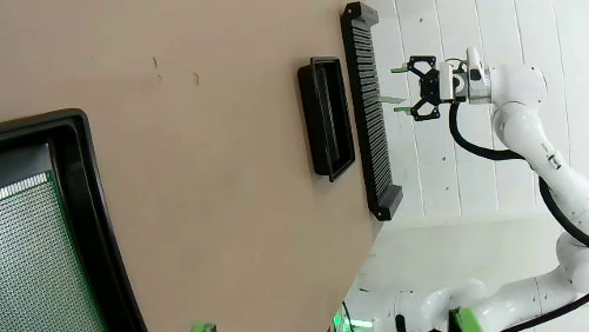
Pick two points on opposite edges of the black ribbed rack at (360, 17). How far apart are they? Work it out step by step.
Real size ≈ 47.5 cm
Edge pixels: (357, 3), (386, 219)
Size in pixels = √((386 − 357)² + (219 − 3)²) = 218 px
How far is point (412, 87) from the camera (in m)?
2.037
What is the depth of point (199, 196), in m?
0.376
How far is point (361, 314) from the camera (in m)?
1.093
